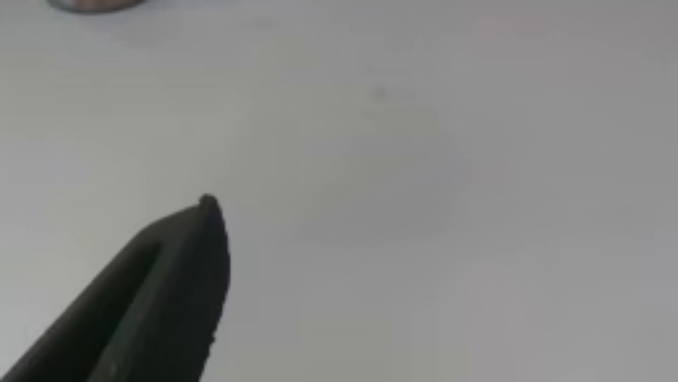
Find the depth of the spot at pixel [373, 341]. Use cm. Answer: 33.5
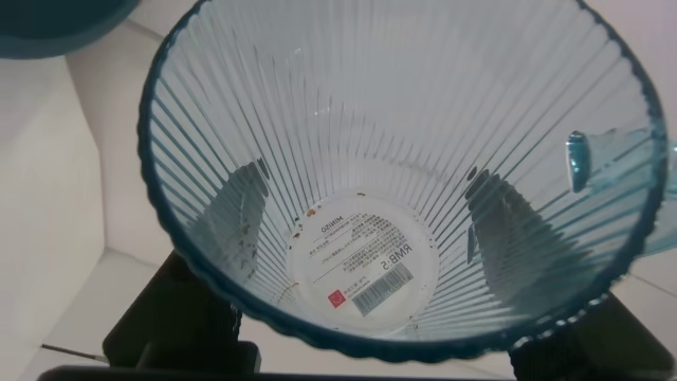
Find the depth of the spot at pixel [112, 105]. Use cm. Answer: 29.5
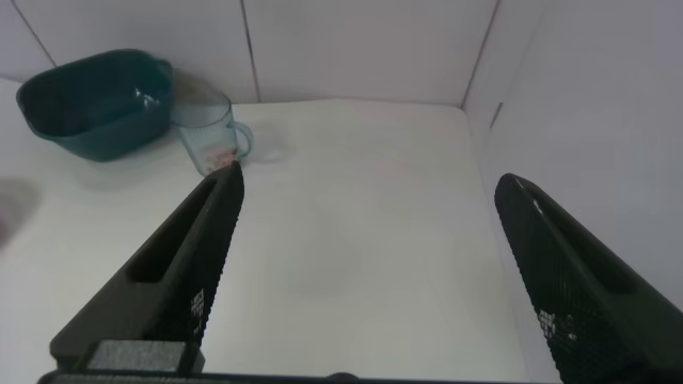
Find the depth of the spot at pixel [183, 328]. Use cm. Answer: 8.0
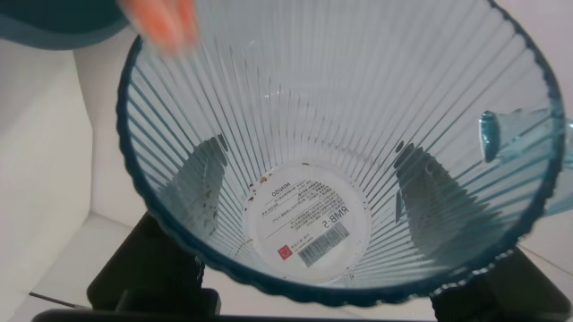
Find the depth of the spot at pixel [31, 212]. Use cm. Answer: 32.1
